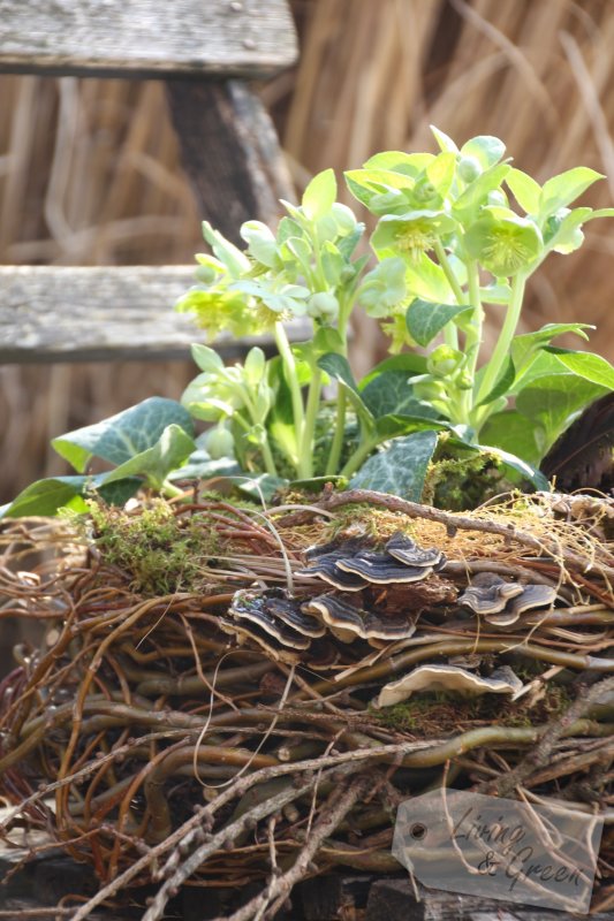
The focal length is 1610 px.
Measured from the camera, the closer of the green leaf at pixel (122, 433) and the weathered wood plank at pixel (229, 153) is the green leaf.
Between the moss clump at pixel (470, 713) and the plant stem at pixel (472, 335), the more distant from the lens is the plant stem.
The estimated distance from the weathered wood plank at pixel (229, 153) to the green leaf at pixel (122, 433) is 9.8 inches.
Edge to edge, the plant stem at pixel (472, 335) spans 0.3 inches.
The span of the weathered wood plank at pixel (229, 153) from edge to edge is 2.5 inches.
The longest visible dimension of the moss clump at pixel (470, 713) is 3.6 inches.
